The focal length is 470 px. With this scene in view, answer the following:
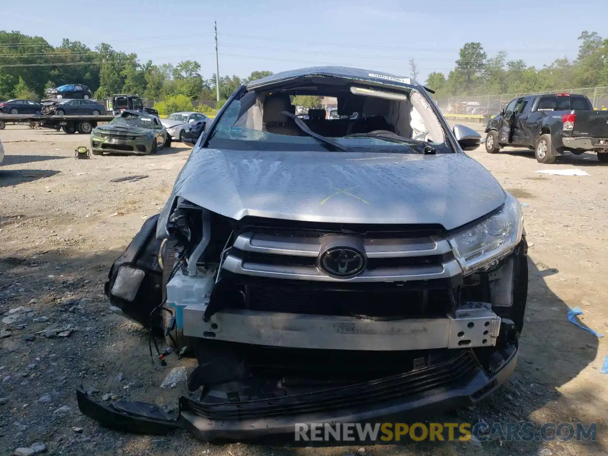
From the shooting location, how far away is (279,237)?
2.04 m

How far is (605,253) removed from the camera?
5.36 m

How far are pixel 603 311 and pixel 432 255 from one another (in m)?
2.75

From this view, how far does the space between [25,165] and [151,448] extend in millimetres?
12621

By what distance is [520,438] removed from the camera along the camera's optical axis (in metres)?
2.36

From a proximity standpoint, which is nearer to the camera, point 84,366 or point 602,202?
point 84,366

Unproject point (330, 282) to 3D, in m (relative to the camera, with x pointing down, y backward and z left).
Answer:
(0.23, -1.97, -0.11)

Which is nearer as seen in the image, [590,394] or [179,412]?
[179,412]

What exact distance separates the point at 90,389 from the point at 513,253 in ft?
8.11

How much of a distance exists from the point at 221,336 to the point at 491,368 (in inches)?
51.4

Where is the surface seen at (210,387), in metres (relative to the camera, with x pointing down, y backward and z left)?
(0.77, -2.25, 0.45)

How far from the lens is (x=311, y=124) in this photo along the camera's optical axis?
13.9 ft

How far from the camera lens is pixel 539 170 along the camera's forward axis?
12.2m

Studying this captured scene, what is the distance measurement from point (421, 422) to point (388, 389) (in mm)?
488

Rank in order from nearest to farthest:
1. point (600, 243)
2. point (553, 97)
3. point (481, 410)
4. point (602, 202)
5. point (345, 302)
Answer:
point (345, 302)
point (481, 410)
point (600, 243)
point (602, 202)
point (553, 97)

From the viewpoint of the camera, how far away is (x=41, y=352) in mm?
3080

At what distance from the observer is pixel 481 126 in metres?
34.6

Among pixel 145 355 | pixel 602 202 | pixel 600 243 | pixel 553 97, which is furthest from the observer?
pixel 553 97

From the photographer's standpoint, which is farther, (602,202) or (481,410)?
(602,202)

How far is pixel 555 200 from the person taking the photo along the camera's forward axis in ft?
27.1

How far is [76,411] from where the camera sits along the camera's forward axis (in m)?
2.51

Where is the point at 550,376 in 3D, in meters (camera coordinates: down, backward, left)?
(0.93, -2.93, -1.54)

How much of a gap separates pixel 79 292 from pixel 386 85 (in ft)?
10.3
